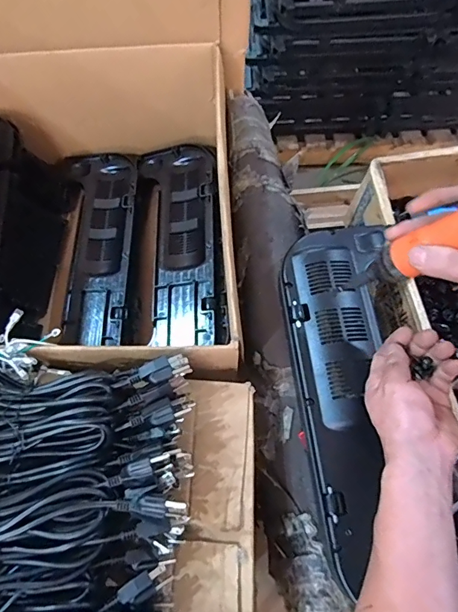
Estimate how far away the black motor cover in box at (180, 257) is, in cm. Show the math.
Edges: (176, 146), (185, 346)
Actual size ~ 38.4 cm
Apparent size = sqrt((185 - 176)**2 + (346 - 146)**2) = 200 px
Focal length ~ 440 px
Distance = focal length * actual size / apparent size = 440 * 38.4 / 200 = 84.5 cm
